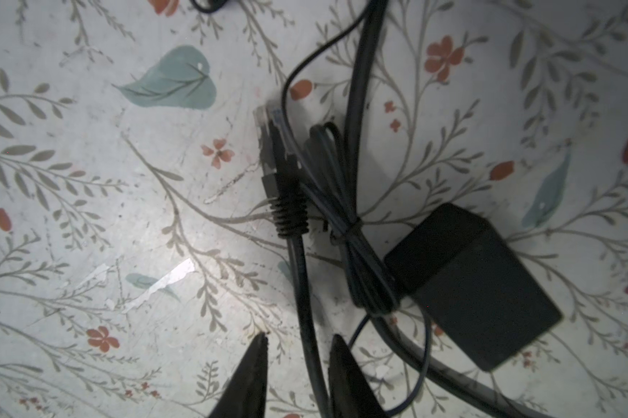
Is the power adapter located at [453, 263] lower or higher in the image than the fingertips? In the image, the power adapter located at [453, 263] appears higher than the fingertips.
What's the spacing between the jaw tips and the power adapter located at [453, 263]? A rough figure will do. Close to 64 millimetres.
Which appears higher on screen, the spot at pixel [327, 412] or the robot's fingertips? In the image, the robot's fingertips appear higher than the spot at pixel [327, 412].
